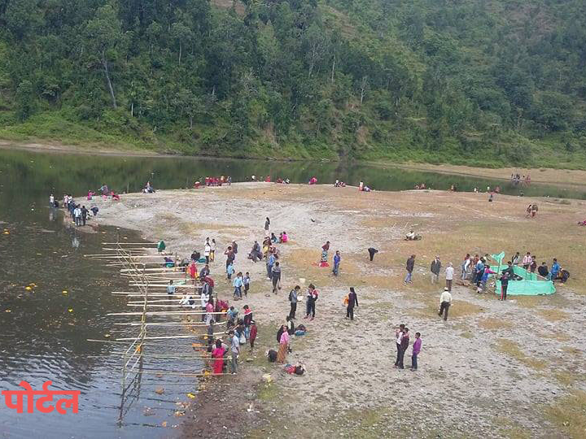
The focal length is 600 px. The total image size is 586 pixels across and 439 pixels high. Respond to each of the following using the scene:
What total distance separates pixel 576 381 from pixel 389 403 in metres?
8.09

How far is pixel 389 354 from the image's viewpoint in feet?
84.3

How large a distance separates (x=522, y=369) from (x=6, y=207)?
146 ft

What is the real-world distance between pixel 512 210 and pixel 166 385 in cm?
4867

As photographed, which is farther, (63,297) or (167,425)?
(63,297)

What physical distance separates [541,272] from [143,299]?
79.5 ft

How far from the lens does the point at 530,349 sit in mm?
27119

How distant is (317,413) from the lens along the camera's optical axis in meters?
20.5

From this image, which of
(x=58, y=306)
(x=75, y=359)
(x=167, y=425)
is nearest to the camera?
(x=167, y=425)

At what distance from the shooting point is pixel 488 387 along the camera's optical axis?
23225 millimetres

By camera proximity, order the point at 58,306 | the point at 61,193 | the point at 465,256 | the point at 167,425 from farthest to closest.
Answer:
the point at 61,193, the point at 465,256, the point at 58,306, the point at 167,425

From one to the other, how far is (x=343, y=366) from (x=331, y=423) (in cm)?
457

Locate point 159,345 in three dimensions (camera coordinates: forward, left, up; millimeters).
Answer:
(25849, 5870, -5514)

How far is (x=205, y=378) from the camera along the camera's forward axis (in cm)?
2290

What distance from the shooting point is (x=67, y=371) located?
73.8 ft

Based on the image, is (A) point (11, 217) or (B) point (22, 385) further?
(A) point (11, 217)

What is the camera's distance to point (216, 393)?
21759mm

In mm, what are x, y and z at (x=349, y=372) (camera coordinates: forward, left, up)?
(23708, -2217, -6053)

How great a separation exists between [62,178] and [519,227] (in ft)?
167

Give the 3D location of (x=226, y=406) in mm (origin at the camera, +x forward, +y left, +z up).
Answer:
(20741, 2322, -6556)

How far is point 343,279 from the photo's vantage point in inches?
1445

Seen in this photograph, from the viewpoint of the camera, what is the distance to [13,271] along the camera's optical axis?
112 feet

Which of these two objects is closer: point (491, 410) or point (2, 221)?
point (491, 410)
